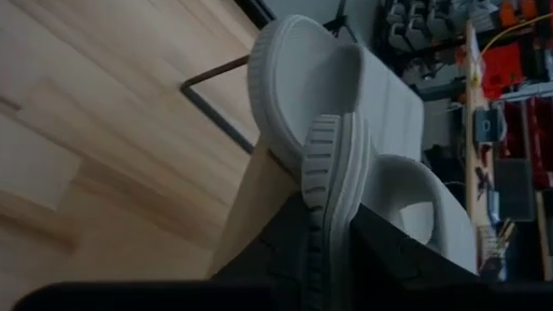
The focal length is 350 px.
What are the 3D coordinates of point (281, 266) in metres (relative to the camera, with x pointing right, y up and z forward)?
(0.001, -0.020, 0.063)

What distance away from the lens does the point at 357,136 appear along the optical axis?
0.322 ft

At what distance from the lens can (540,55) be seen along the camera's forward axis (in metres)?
2.498

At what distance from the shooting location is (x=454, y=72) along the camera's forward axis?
10.980 feet

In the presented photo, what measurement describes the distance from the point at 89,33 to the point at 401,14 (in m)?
3.324

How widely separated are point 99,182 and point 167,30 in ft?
0.536

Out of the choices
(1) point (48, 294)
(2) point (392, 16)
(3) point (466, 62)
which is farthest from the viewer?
(2) point (392, 16)

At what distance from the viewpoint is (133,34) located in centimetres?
31.9

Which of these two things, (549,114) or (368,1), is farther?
(549,114)

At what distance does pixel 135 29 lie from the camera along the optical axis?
32.1cm

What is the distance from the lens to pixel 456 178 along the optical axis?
2.381m

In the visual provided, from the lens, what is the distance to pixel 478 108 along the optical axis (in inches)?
88.42

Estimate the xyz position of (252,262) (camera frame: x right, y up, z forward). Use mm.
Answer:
(-4, -20, 65)

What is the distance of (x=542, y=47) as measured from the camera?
248.5cm

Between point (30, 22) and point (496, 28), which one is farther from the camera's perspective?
point (496, 28)

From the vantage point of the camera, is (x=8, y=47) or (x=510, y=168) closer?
(x=8, y=47)

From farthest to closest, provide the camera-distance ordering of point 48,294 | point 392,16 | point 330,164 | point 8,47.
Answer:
1. point 392,16
2. point 8,47
3. point 330,164
4. point 48,294

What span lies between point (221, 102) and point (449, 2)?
10.221ft

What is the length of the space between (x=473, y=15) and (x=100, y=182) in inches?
117.49

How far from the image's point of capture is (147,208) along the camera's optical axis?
31.6 cm

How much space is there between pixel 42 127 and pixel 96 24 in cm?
9.8

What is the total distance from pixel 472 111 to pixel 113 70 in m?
2.305

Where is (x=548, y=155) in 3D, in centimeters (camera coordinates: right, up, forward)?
(319.0, -0.1, 393.7)
